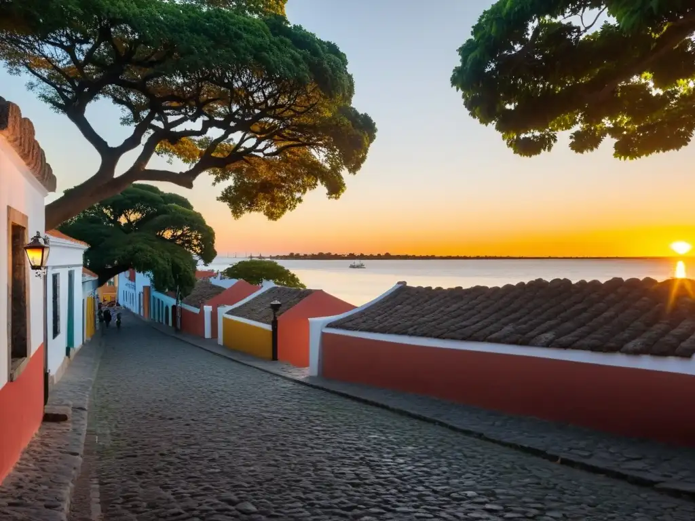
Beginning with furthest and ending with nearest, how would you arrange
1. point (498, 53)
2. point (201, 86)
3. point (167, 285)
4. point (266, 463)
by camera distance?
point (167, 285), point (201, 86), point (498, 53), point (266, 463)

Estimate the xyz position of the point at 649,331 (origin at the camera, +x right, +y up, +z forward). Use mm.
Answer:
(4210, -988, 8281)

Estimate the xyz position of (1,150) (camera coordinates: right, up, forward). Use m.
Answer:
(-3.20, 1.01, 5.49)

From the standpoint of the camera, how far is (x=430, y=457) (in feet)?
23.6

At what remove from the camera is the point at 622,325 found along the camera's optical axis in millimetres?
8797

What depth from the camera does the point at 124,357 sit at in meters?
20.3

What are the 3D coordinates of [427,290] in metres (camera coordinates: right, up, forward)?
(1.99, -0.75, 14.82)

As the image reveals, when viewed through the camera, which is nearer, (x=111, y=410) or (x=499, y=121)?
(x=499, y=121)

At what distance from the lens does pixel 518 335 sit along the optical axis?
977 centimetres

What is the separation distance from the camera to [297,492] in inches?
229

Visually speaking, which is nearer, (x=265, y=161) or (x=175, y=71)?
(x=175, y=71)

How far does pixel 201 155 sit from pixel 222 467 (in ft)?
37.7

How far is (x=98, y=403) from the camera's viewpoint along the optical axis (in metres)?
11.4

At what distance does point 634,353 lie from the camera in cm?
785

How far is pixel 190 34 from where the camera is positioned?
11.1 meters

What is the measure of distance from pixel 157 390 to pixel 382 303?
5722 mm

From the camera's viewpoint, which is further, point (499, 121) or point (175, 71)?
point (175, 71)

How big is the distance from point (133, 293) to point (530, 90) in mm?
53233

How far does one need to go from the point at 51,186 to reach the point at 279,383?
7408 millimetres

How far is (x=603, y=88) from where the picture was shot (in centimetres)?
862

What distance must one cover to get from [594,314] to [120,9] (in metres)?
9.65

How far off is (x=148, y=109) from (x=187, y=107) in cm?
148

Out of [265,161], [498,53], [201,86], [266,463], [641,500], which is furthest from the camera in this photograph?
[265,161]
